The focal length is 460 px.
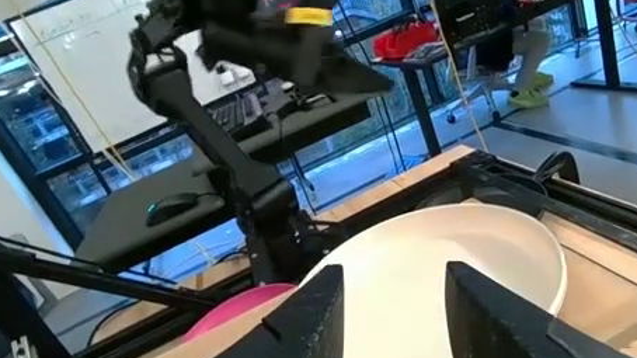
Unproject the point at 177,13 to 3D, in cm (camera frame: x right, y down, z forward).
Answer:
(-15.3, -18.0, 52.1)

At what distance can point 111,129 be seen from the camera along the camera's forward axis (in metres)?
3.33

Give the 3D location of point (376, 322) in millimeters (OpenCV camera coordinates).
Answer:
(38, 93, 291)

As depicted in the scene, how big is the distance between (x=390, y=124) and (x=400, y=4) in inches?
35.79

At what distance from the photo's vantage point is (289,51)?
0.46 m

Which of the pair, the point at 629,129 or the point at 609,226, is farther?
the point at 629,129

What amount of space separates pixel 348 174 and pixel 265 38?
290.2 centimetres

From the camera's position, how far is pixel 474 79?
352.6 centimetres

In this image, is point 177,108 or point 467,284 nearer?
point 467,284

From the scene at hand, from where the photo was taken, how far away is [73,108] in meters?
3.29

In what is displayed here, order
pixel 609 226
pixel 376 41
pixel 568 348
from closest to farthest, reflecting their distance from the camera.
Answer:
pixel 568 348 < pixel 609 226 < pixel 376 41

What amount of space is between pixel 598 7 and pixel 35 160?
4.07 meters

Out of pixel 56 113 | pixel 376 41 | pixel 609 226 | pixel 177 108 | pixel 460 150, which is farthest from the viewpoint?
pixel 56 113

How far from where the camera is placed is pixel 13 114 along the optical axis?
3.31 meters

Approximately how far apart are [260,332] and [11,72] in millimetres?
3840

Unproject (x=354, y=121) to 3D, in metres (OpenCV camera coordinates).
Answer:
(0.084, -0.129, 1.045)

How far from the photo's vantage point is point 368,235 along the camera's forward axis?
37.0 cm

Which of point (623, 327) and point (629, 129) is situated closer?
point (623, 327)

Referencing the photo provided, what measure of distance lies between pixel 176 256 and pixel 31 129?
2906 millimetres

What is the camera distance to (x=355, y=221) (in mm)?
776

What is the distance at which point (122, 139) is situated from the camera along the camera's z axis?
132.04 inches

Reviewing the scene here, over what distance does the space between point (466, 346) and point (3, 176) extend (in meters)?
3.83

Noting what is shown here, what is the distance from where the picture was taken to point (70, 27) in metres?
3.17
